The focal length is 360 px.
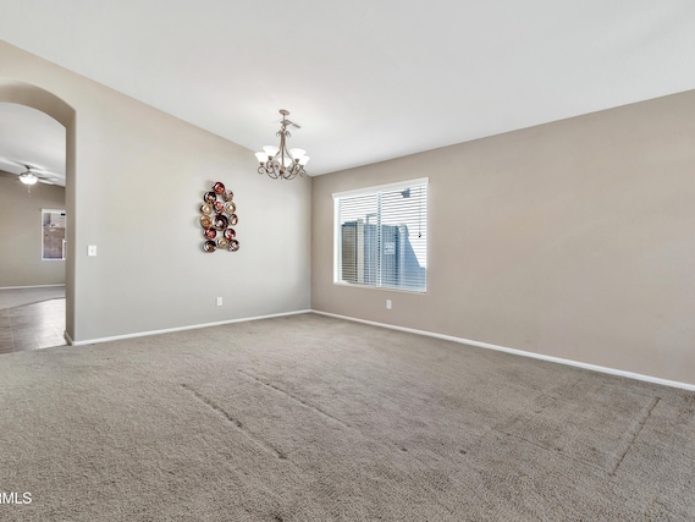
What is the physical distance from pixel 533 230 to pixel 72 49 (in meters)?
5.04

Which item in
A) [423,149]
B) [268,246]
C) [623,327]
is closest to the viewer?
[623,327]

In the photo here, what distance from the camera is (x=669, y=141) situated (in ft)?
10.2

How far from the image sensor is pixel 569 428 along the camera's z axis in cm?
230

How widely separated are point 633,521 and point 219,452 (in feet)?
6.29

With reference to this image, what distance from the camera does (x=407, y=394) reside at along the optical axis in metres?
2.79

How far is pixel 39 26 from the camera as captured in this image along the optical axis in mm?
3143

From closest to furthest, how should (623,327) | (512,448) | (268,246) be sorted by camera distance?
(512,448)
(623,327)
(268,246)

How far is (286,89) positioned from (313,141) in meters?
1.18

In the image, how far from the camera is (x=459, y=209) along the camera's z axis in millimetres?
4391

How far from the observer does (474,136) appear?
4.16 meters

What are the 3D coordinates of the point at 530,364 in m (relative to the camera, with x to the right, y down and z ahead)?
(1.81, 1.03, 3.59)

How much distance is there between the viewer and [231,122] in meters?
4.58

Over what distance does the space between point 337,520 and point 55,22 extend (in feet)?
14.5

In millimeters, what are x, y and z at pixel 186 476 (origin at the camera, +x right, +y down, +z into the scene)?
(-789, 1048, 1703)

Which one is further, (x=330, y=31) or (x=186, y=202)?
(x=186, y=202)

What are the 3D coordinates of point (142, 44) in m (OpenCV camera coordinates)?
(-1.93, -2.03, 3.27)

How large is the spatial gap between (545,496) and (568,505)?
0.09m

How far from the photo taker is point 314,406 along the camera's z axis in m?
2.53

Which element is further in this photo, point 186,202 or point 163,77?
point 186,202

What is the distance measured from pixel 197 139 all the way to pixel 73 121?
1.39 meters

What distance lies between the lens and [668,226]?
10.2ft

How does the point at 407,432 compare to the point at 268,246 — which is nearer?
the point at 407,432
